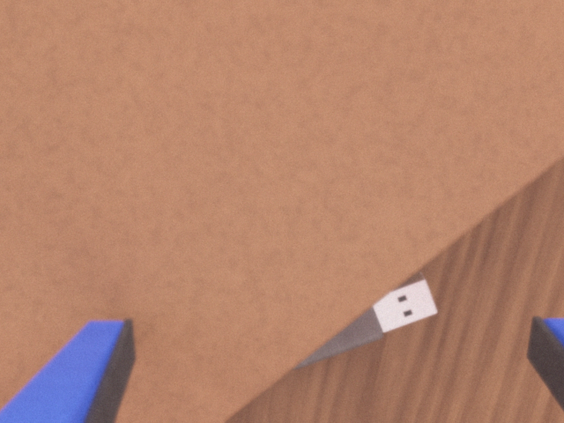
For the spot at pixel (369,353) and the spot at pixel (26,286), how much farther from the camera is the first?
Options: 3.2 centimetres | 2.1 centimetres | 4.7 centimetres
4.7 centimetres
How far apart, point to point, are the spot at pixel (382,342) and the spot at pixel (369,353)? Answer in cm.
0.4 centimetres
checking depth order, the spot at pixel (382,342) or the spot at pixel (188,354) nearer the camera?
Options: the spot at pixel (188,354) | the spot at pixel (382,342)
the spot at pixel (188,354)
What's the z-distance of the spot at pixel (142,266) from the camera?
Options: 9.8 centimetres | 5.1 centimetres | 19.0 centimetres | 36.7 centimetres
9.8 centimetres
